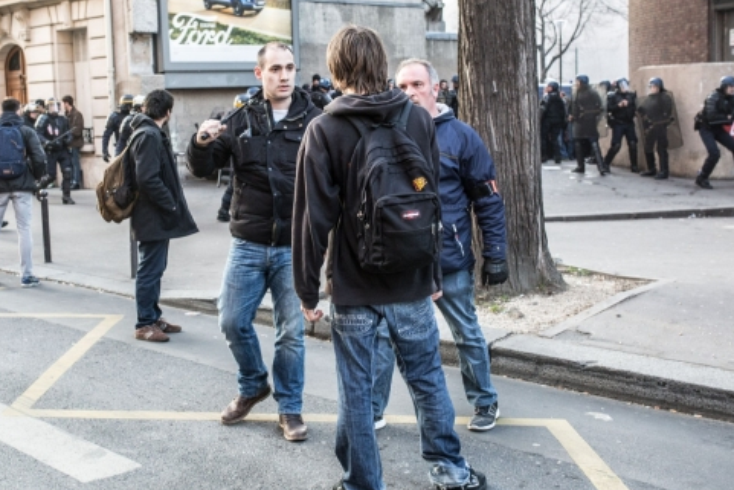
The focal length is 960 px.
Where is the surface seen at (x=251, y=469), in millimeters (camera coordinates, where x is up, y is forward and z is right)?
(-1054, 4486, -545)

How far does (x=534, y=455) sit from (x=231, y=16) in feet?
54.5

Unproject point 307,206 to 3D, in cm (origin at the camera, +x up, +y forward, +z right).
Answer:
(15, 375, -23)

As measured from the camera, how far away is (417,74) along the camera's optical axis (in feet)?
15.1

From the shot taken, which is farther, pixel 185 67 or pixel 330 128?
pixel 185 67

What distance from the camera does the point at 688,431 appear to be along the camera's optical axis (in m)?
5.03

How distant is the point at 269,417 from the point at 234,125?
64.0 inches

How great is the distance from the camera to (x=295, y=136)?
4834 mm

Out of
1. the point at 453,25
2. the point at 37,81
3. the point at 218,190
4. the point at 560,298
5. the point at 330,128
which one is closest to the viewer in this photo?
the point at 330,128

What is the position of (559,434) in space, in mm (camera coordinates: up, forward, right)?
(-973, 4960, 988)

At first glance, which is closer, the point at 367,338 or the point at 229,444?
the point at 367,338

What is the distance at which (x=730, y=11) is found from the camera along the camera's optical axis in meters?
19.6

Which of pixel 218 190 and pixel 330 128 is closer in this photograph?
pixel 330 128

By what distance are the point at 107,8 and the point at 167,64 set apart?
1.57 meters

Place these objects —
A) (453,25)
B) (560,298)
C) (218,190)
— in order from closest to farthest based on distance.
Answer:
(560,298) → (218,190) → (453,25)

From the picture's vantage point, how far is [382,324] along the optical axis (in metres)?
3.86

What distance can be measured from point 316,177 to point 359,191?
177mm

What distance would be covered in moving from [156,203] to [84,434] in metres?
2.35

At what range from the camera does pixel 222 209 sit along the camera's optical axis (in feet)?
43.2

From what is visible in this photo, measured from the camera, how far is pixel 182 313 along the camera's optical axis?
8.24 m

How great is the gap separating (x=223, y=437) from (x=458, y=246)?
1.57 metres

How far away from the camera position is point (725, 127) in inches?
597

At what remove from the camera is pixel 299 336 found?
4949 millimetres
